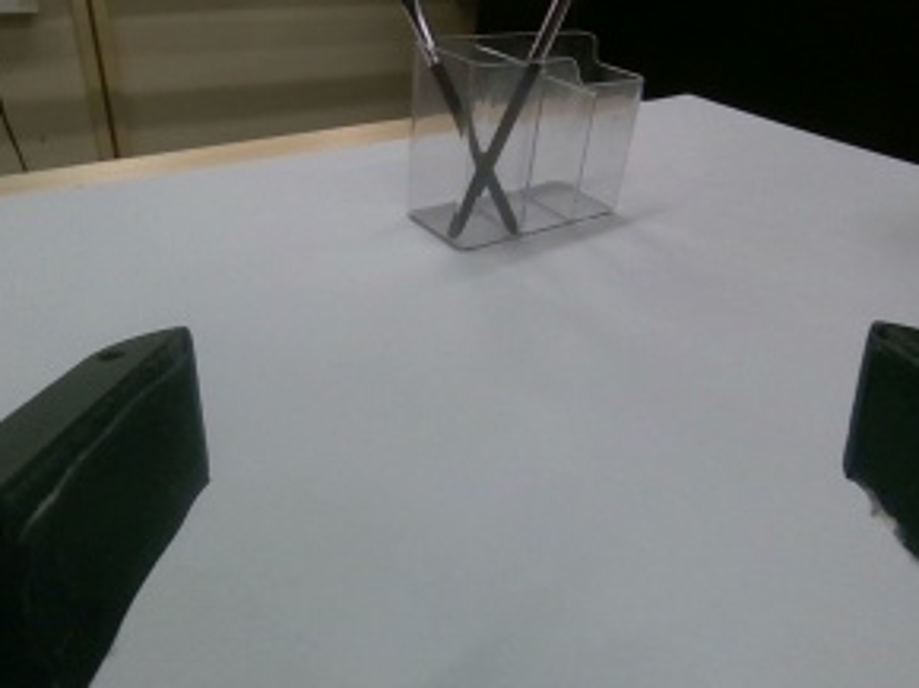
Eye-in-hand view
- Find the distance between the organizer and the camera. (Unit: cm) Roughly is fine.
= 36
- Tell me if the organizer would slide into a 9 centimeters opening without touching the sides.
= Nope
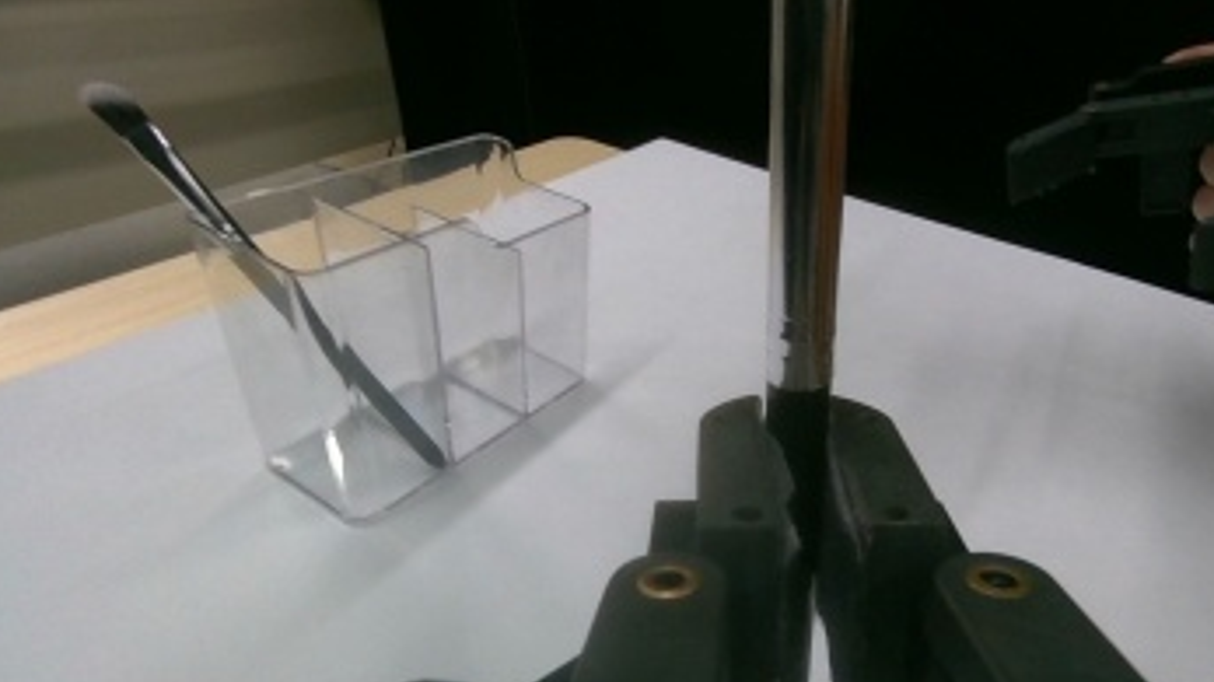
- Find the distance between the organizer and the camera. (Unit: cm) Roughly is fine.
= 24
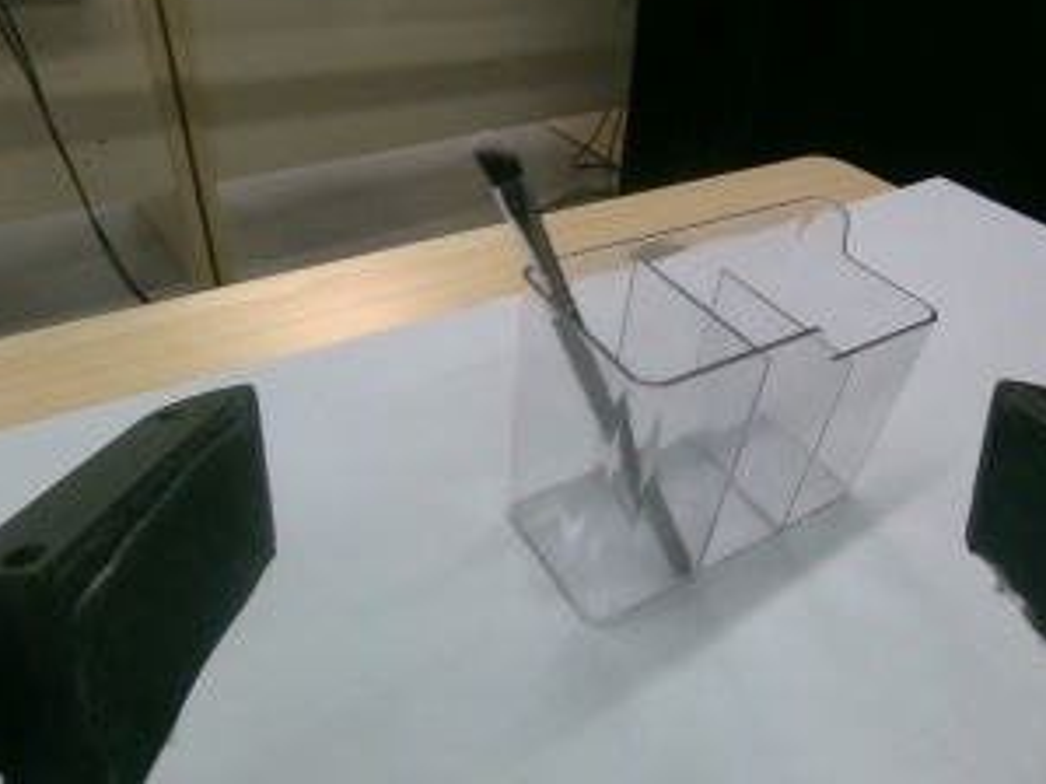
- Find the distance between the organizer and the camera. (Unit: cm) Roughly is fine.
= 19
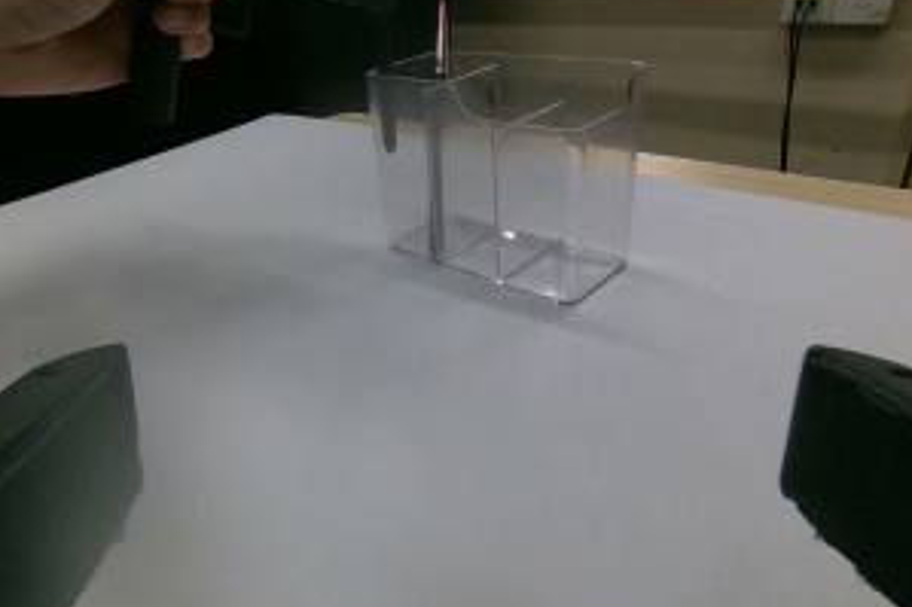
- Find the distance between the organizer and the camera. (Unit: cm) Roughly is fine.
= 29
